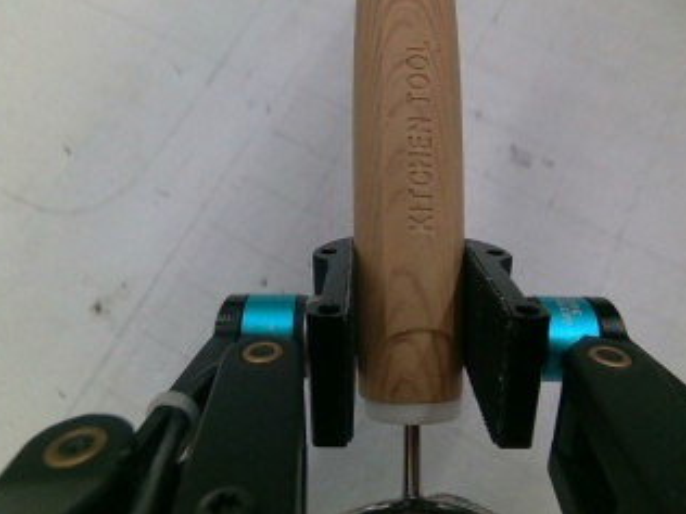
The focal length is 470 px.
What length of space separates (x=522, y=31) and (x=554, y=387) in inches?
5.09

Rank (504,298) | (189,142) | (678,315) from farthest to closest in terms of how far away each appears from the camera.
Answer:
(189,142), (678,315), (504,298)

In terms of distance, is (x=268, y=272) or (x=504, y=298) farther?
(x=268, y=272)

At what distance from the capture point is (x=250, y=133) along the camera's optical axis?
16.2cm

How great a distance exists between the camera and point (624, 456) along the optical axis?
51 mm

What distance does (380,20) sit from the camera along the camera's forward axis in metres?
0.091

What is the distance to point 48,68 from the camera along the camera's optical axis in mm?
174

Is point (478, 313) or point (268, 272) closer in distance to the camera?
point (478, 313)

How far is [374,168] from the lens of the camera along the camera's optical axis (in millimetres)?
88

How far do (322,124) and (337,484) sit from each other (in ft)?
0.372

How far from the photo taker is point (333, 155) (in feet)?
0.521

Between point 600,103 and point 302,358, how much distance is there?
150 mm

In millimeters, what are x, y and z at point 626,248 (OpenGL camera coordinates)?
(90, 3, -145)

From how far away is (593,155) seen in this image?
155 mm

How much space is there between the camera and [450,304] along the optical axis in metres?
0.087

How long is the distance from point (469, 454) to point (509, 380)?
2.68 inches

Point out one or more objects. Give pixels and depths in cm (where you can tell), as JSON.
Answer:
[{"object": "thin metal shank", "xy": [413, 460]}, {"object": "handle", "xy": [407, 202], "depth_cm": 8.6}]

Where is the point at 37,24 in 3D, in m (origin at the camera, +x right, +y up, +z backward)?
(-0.115, 0.088, -0.180)
